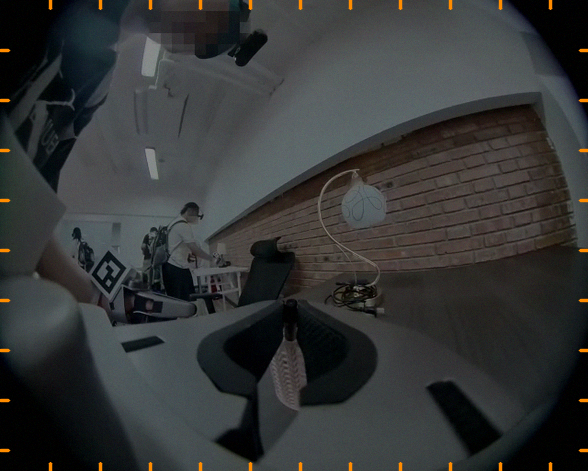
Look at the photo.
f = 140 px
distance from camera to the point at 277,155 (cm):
110.6
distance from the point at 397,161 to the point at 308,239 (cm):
74.7
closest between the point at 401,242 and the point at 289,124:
point at 401,242
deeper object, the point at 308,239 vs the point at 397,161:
point at 308,239
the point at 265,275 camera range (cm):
105.5
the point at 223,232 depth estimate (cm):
256.9
